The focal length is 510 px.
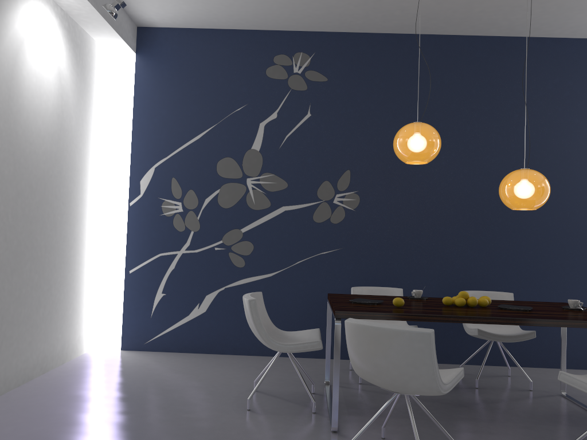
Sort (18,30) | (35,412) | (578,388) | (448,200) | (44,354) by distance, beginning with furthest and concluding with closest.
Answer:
1. (448,200)
2. (44,354)
3. (18,30)
4. (35,412)
5. (578,388)

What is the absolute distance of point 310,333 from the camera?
13.3 ft

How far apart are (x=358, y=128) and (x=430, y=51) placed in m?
1.14

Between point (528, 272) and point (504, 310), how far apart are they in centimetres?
196

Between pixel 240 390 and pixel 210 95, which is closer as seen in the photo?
pixel 240 390

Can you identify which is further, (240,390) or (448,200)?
(448,200)

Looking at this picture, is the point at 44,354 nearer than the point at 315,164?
Yes

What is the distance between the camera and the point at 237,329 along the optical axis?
212 inches

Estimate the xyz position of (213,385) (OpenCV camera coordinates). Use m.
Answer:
(-0.67, 1.38, 4.24)

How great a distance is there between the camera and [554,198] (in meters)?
5.36

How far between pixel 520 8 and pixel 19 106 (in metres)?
4.49

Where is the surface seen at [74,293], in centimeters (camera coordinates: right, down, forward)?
(-212, 71, 493)

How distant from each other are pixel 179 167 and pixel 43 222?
5.16 ft

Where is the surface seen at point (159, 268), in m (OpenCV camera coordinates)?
(-1.43, 0.52, 5.43)

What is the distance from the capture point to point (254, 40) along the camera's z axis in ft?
18.1

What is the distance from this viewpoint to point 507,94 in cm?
542

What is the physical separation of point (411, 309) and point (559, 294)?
268 cm

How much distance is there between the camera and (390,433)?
3.30 m

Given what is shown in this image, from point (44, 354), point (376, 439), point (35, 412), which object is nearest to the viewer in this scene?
point (376, 439)

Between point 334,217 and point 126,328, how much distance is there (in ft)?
8.20

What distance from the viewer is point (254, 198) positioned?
5.43 meters

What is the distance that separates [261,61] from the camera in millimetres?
5495

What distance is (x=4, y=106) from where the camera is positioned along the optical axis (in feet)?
12.1
